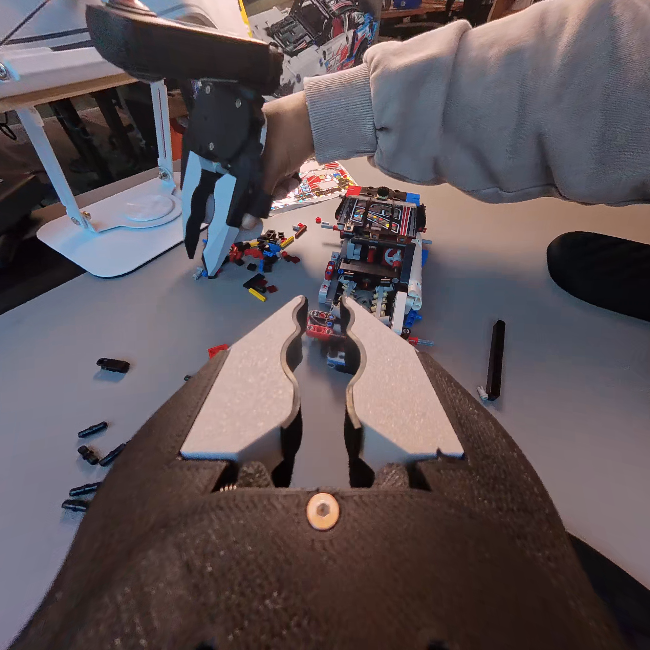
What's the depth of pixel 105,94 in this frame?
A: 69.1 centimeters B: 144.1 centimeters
B
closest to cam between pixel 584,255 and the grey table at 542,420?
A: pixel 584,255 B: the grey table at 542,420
B
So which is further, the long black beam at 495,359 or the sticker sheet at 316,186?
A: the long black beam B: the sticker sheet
B
